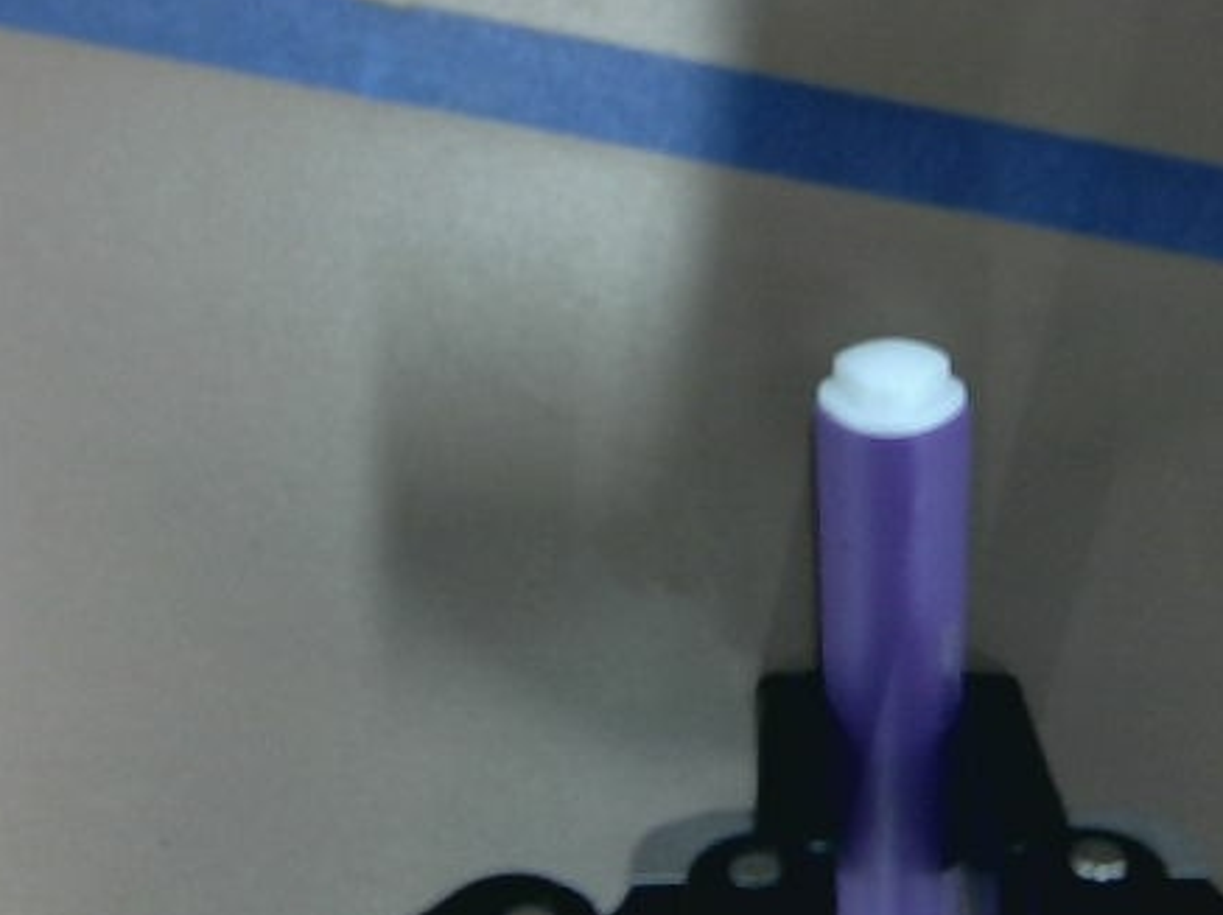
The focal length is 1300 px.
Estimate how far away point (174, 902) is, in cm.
16.5
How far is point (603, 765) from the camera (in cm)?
16.1
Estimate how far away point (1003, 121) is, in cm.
13.9
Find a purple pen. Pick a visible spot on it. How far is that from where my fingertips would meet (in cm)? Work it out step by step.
Where the fingertips would meet: at (889, 755), depth ≈ 16.0 cm
Purple pen: at (896, 437), depth ≈ 13.6 cm
Ahead = object depth - fingertip depth = 13.6 - 16.0 = -2.4 cm
Right of the fingertips ≈ -0.1 cm
Down from the fingertips ≈ -4.2 cm
Total distance = √(ahead² + right² + down²) = √((-2.4)² + (-0.1)² + (-4.2)²) = 4.8 cm
